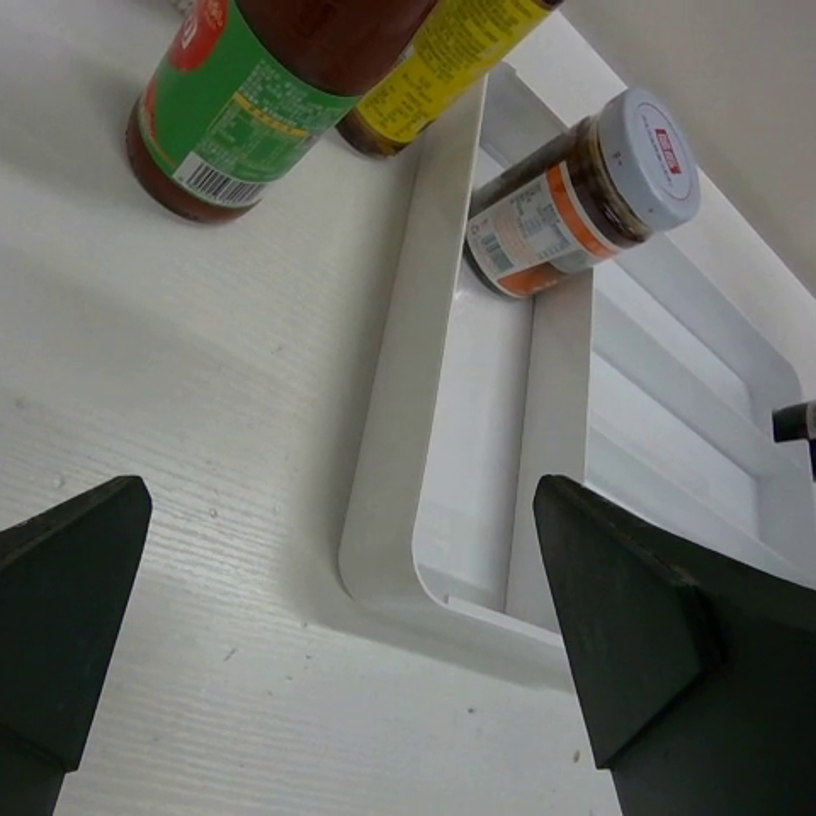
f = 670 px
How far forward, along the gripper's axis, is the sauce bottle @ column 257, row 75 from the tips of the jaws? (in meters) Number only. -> 0.105
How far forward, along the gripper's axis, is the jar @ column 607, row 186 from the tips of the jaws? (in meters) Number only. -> 0.165
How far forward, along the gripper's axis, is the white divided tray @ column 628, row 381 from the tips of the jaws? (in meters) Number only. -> 0.191
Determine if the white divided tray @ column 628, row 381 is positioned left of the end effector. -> Nope.
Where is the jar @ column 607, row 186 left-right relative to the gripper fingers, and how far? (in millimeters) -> right 107
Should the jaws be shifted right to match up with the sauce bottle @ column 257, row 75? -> Nope.
